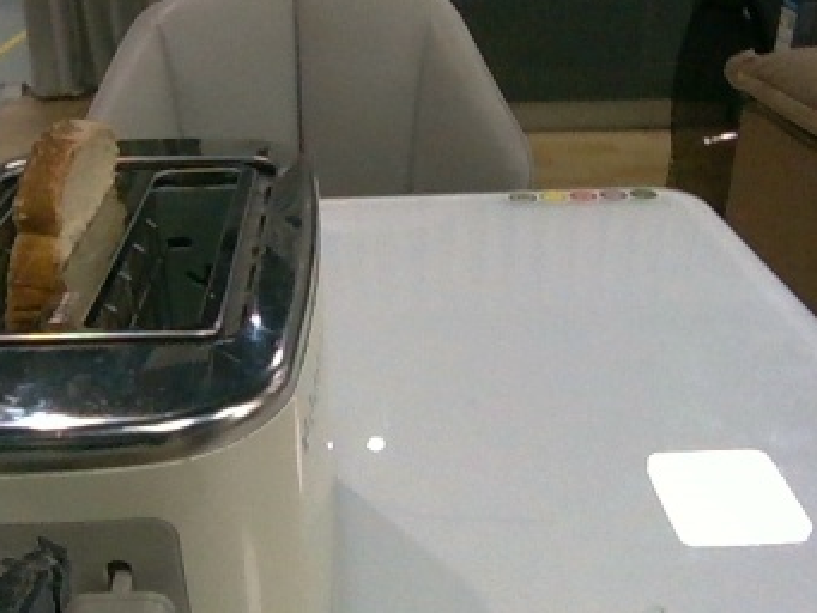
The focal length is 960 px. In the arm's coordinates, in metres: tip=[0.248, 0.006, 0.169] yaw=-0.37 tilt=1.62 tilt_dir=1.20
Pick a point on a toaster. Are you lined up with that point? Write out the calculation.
Toaster: pixel (75, 472)
Spot straight below the gripper: below the image
Offset right in the image ≈ -0.080 m
Offset up in the image ≈ 0.126 m
Image right, in the arm's axes = (cos(yaw), sin(yaw)) = (cos(-0.37), sin(-0.37)) = (0.932, -0.362)
Image up, in the arm's axes = (-sin(yaw), cos(yaw)) = (0.362, 0.932)
Move = offset right * image right + offset up * image up = -0.080 * (0.932, -0.362) + 0.126 * (0.362, 0.932) = (-0.029, 0.146) m
New position = tip + move = (0.248, 0.006) + (-0.029, 0.146) = (0.219, 0.152) m
Distance to move = sqrt((-0.029)^2 + 0.146^2) = 0.149 m
Lined up (within 0.02 m)? 0.149 >= 0.02, so no
